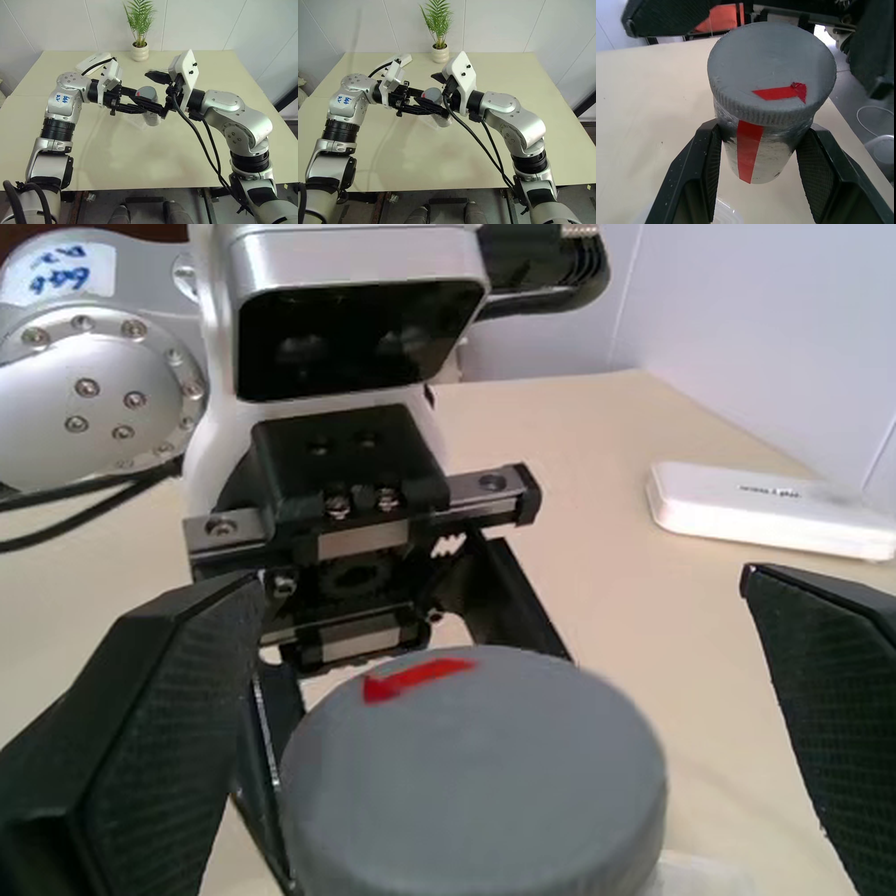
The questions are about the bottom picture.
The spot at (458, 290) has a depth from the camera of 11 centimeters.
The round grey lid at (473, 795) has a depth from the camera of 8 centimeters.
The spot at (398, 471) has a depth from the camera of 15 centimeters.
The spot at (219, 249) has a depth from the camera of 10 centimeters.
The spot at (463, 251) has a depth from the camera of 11 centimeters.
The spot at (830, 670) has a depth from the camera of 8 centimeters.
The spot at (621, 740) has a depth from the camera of 9 centimeters.
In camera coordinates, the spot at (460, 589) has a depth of 18 centimeters.
